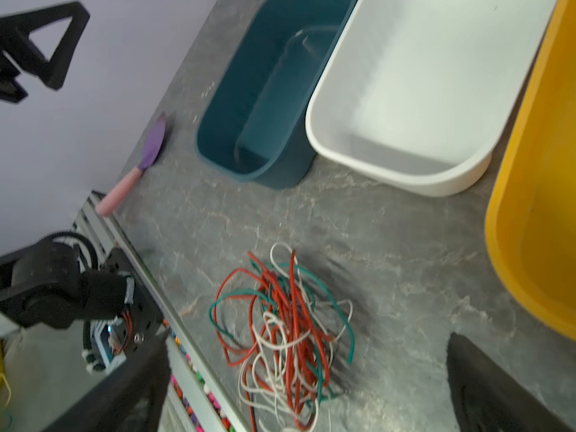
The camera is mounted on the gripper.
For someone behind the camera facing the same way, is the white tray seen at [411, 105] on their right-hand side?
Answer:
yes
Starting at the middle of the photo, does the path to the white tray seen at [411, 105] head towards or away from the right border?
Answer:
towards
